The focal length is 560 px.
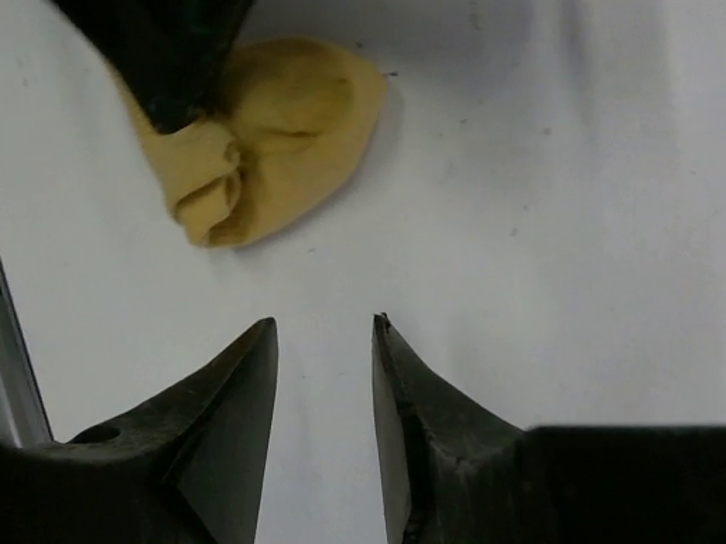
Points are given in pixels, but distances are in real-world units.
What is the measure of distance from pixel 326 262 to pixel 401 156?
0.051m

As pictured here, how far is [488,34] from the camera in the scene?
0.672 feet

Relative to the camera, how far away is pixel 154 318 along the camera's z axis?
0.236 meters

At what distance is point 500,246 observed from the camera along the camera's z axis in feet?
0.720

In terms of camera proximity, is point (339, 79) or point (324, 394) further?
point (324, 394)

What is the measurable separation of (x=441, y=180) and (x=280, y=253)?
0.232 feet

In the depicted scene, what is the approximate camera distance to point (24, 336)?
0.242 meters

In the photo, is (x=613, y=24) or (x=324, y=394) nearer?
(x=613, y=24)

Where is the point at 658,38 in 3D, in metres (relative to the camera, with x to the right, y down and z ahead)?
(0.107, -0.084, 0.201)

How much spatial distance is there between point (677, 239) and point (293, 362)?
0.522 ft

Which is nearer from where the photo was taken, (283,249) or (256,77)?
(256,77)

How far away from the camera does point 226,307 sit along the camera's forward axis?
232 mm

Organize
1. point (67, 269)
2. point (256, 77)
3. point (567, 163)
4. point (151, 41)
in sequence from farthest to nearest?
1. point (67, 269)
2. point (567, 163)
3. point (256, 77)
4. point (151, 41)

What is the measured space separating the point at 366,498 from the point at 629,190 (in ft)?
0.548

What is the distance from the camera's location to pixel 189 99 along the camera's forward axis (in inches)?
7.28

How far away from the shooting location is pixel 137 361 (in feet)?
0.788

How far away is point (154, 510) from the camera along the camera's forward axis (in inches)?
2.25

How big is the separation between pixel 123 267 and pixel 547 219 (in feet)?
0.573

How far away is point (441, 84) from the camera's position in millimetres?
209

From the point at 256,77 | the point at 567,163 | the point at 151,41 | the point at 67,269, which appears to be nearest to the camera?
the point at 151,41

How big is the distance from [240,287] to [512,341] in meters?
0.113

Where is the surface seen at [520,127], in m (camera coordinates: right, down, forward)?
(0.059, -0.054, 0.210)

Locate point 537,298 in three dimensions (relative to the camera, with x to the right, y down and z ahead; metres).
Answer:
(0.069, 0.011, 0.222)
